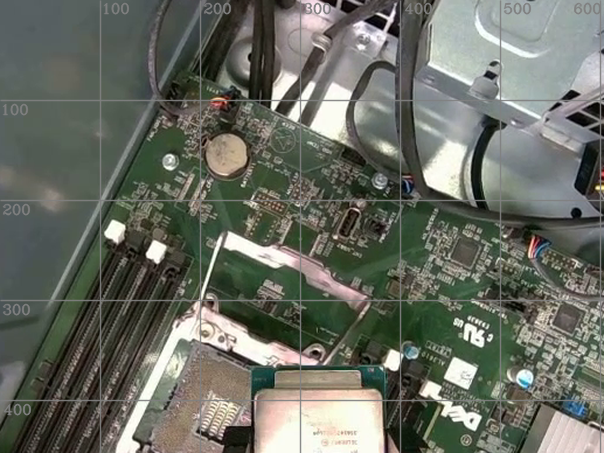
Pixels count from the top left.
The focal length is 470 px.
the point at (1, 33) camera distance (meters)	0.113
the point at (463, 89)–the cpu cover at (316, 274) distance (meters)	0.105
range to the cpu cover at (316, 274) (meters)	0.218
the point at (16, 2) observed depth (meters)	0.114
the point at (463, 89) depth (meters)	0.150
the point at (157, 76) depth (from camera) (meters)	0.209
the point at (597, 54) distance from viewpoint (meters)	0.188
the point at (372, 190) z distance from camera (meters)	0.224
